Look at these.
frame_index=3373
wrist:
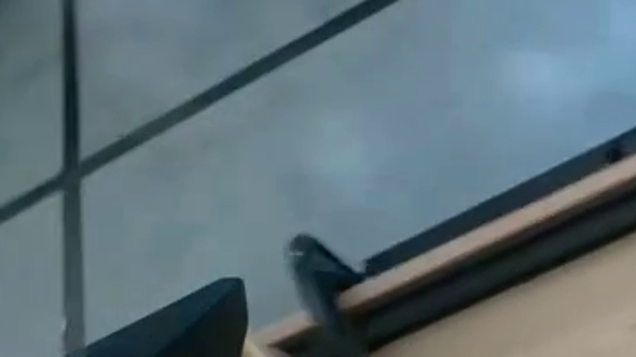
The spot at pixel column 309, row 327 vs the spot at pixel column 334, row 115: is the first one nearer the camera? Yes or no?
yes

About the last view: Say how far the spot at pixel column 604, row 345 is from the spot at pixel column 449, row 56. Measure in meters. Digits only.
1.3

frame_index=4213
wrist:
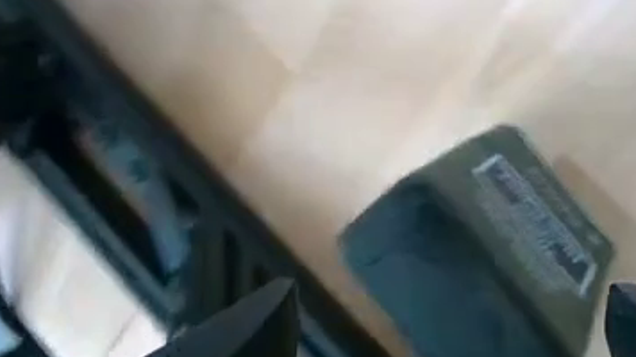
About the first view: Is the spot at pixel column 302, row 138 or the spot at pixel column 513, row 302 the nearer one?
spot at pixel column 513, row 302

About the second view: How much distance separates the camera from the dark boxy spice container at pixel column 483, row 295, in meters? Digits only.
0.1

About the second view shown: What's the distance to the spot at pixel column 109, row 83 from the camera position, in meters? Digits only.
0.3

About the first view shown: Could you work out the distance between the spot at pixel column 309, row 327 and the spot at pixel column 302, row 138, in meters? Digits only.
1.2

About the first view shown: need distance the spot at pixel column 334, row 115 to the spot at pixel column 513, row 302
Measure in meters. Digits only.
1.3

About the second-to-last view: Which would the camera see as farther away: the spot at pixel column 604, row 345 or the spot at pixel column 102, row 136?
spot at pixel column 102, row 136

